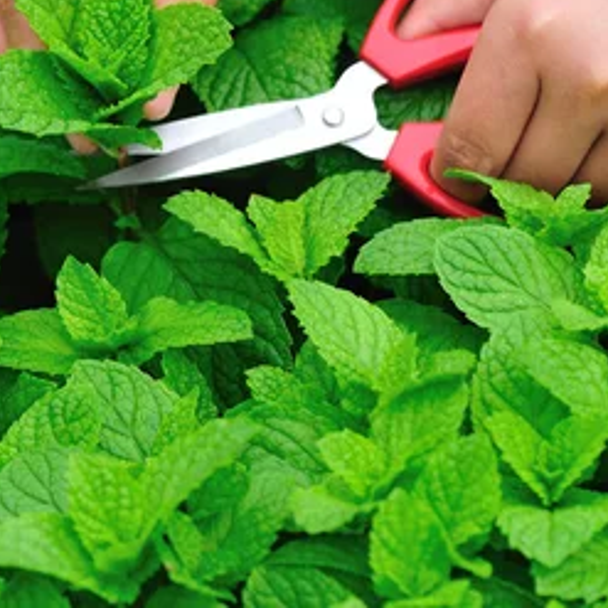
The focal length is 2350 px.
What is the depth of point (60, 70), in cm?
63.3
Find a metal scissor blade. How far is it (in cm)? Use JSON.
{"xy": [267, 134], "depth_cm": 66.2}
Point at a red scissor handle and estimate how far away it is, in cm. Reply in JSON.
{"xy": [424, 67], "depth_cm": 65.9}
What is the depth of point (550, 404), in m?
0.57
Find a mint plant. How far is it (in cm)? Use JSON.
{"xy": [89, 33], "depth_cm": 62.6}
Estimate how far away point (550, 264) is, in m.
0.60
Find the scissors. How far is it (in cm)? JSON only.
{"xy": [333, 107], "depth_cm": 66.2}
